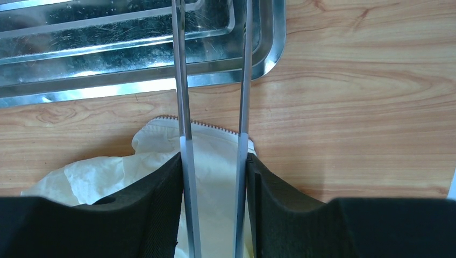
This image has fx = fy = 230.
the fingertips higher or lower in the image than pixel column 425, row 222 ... Higher.
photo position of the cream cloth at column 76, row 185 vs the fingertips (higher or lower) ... Lower.
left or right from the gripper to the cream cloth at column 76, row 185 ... Left.
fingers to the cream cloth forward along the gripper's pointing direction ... 8 mm.
